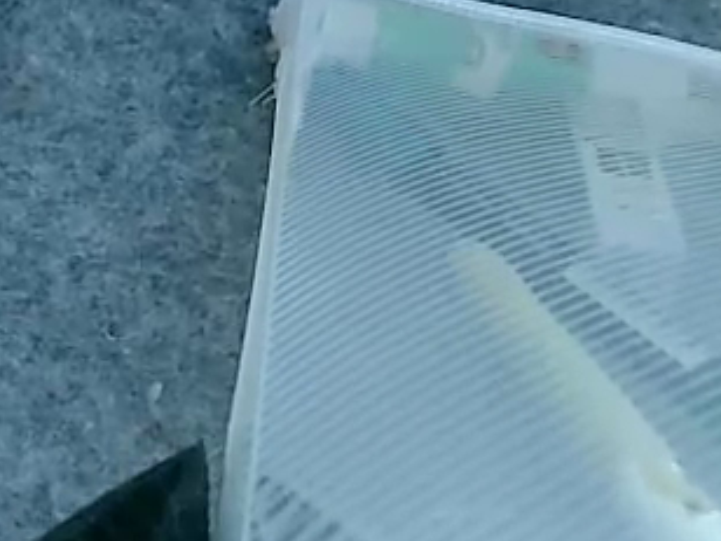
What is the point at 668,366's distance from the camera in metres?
0.227

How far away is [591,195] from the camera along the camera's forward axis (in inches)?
9.46

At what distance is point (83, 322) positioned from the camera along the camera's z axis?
0.782 ft

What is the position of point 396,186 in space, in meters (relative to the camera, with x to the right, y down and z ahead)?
(0.008, -0.018, 0.233)

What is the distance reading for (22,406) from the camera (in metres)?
0.235

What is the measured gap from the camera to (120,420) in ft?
0.787

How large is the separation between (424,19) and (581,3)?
0.039 metres

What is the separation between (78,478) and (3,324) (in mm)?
40

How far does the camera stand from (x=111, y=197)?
9.43 inches

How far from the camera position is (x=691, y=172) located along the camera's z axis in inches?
9.69

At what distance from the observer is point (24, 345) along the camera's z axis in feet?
0.773

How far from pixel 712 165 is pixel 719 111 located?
0.013 metres

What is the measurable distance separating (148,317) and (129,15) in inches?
2.72

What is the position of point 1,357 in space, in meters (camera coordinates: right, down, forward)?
(-0.082, 0.020, 0.235)

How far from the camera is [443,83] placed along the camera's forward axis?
239 mm

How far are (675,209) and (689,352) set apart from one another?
1.31 inches

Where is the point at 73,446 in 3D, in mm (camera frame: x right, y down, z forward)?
(-66, 41, 238)
